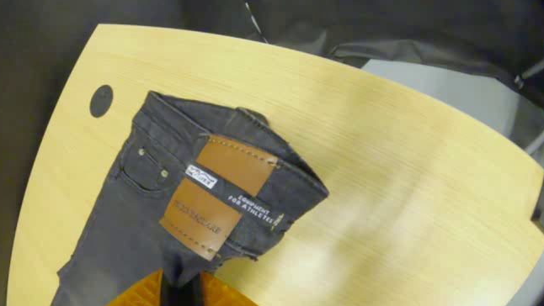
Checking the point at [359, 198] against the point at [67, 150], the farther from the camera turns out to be the point at [67, 150].
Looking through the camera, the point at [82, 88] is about 14.1 inches away.
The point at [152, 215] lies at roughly 9.8 inches from the camera.
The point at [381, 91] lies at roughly 8.8 inches from the camera.
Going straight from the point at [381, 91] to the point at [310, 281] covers 7.7 inches.
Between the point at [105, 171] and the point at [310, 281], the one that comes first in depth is the point at [310, 281].
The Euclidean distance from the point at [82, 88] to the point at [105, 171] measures 7.4 inches.
